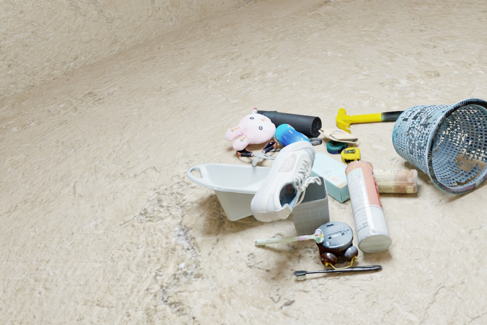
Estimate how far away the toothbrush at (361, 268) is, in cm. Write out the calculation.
Edge pixels: (296, 275), (382, 267)
Real size parallel to the image plane: about 17.9 cm
Apparent size = sqrt((382 - 296)^2 + (275 - 267)^2) = 86 px
Focal length: about 410 px
Distance from the camera = focal length * real size / apparent size = 410 * 17.9 / 86 = 85.3 cm
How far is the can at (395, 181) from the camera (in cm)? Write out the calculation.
Edge pixels: (375, 180), (417, 180)
Real size parallel to the image plane: about 10.5 cm
Apparent size = 417 - 375 = 42 px
Distance from the camera = focal length * real size / apparent size = 410 * 10.5 / 42 = 102.5 cm
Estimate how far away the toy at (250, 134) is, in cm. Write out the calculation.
Edge pixels: (232, 147), (270, 119)
Real size parallel to the image plane: about 15.2 cm
Apparent size = sqrt((270 - 232)^2 + (147 - 119)^2) = 47 px
Distance from the camera = focal length * real size / apparent size = 410 * 15.2 / 47 = 132.6 cm
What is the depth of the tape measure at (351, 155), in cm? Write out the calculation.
Edge pixels: (340, 155), (360, 155)
Real size parallel to the image plane: about 5.6 cm
Apparent size = 360 - 340 = 20 px
Distance from the camera = focal length * real size / apparent size = 410 * 5.6 / 20 = 114.8 cm
